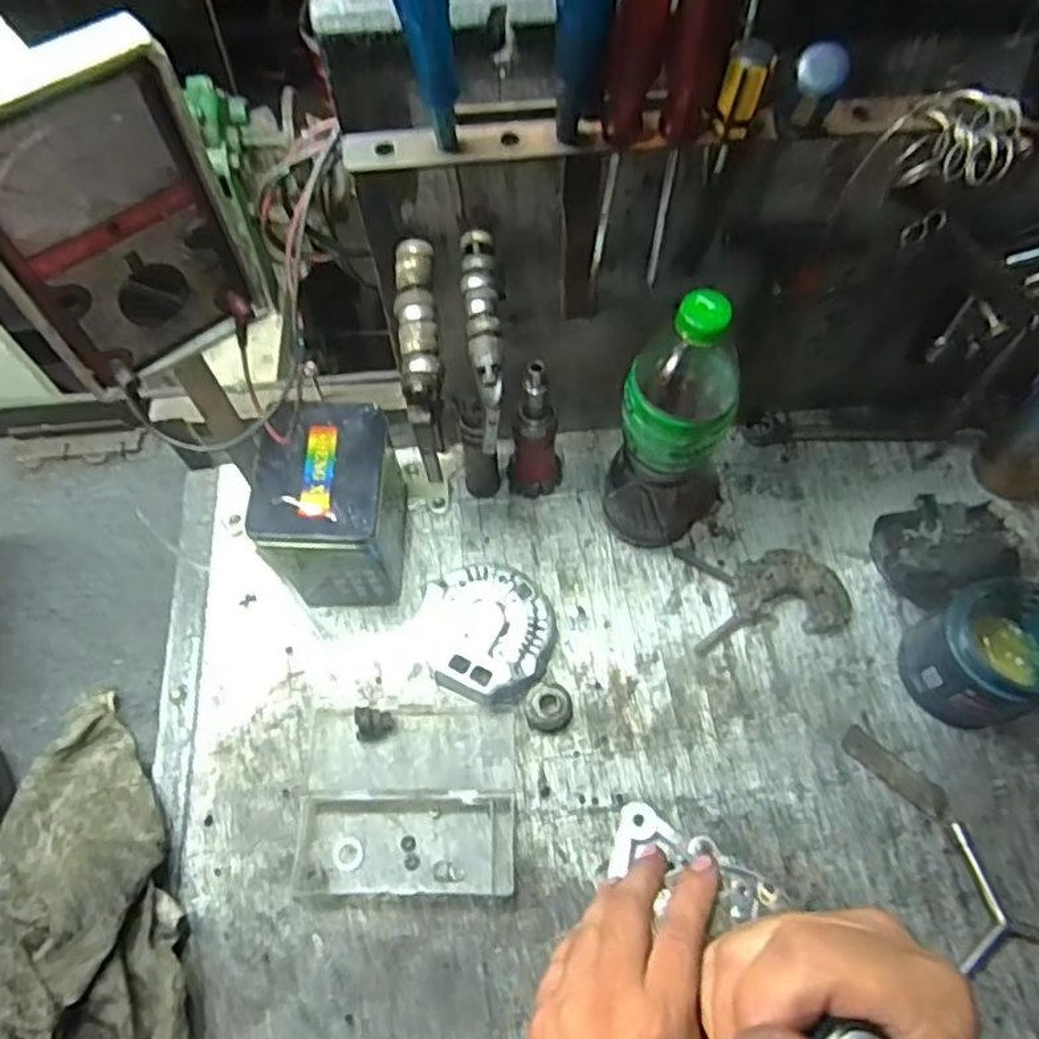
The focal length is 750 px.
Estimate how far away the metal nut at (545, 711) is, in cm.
60.3
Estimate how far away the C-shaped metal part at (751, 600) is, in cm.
63.6
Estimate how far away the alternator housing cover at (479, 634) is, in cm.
62.1
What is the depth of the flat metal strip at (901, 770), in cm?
58.3
